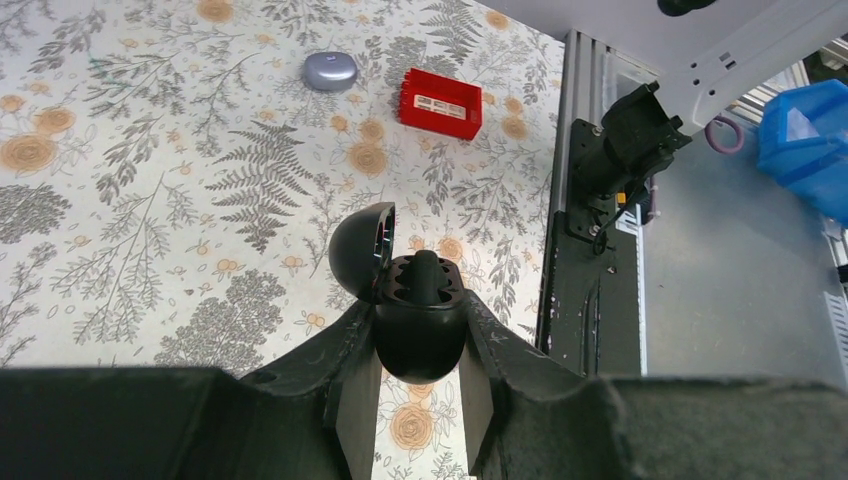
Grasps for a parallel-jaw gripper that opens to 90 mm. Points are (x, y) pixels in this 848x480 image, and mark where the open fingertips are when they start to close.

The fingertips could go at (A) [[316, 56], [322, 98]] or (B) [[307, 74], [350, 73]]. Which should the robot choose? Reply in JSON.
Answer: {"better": "A", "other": "too_narrow"}

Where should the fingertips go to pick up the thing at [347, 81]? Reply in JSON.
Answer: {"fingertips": [[295, 79], [363, 74]]}

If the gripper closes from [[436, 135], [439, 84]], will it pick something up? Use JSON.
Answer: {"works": true}

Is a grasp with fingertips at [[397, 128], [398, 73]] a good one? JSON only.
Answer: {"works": false, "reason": "slips"}

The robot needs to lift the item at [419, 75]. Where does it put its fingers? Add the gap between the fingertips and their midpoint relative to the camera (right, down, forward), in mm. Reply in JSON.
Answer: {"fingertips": [[454, 111], [486, 121]], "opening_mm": 45, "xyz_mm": [58, -167, 562]}

